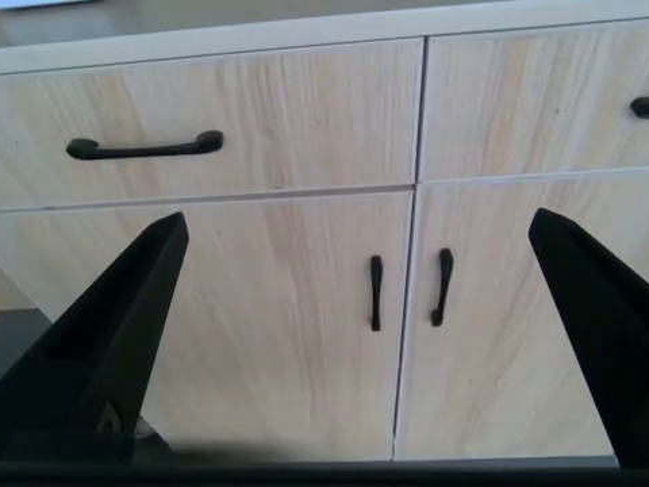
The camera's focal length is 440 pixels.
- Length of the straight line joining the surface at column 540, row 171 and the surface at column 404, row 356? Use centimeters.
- 34.3 cm
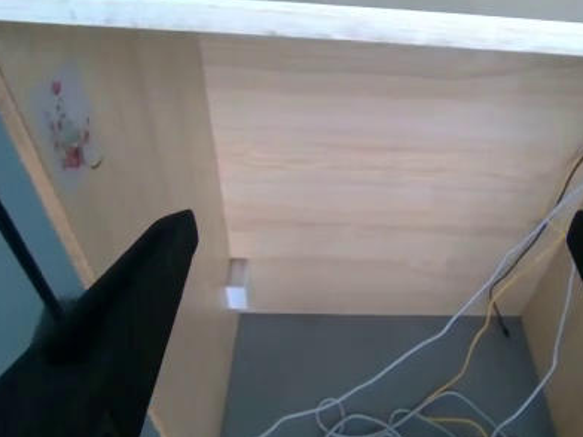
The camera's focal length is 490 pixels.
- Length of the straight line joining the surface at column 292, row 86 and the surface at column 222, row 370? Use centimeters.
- 63.0 cm
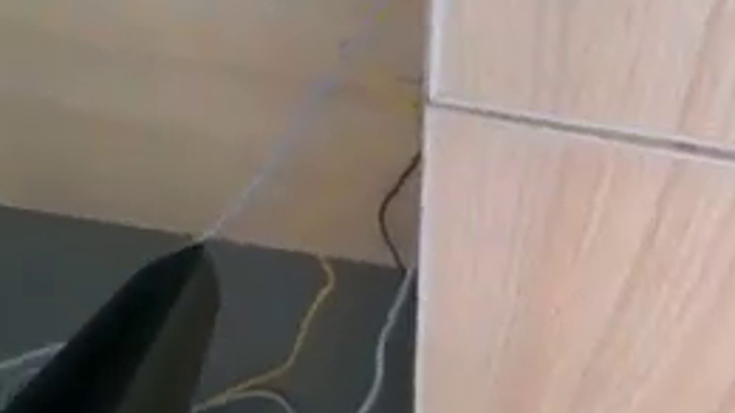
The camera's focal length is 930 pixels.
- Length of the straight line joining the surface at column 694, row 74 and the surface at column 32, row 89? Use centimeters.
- 108.5 cm
